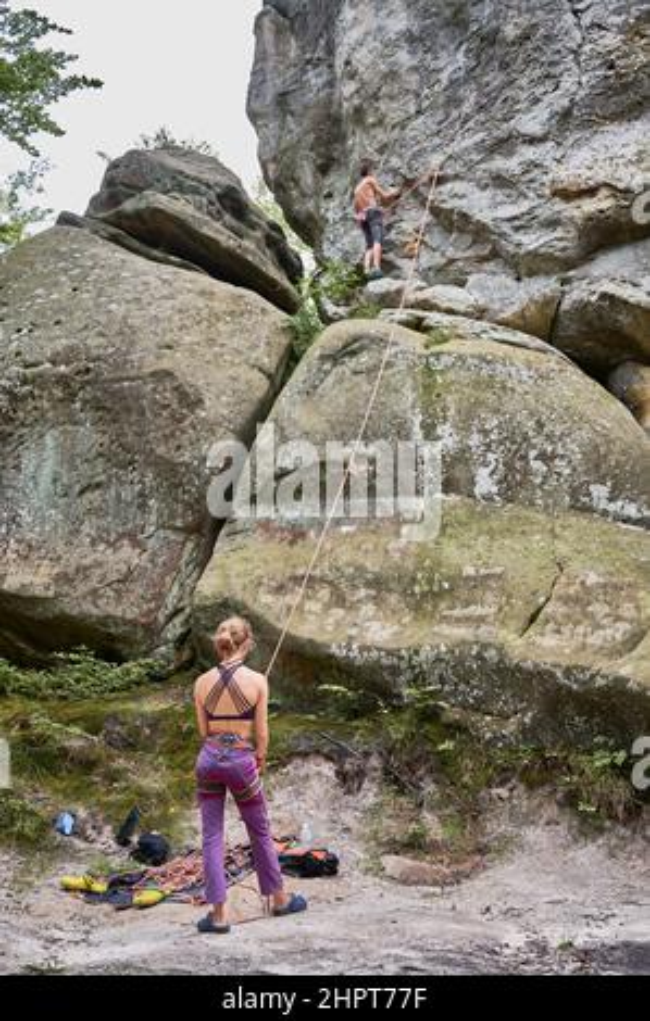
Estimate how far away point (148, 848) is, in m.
8.617
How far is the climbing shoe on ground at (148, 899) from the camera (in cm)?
770.9
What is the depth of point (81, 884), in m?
7.996
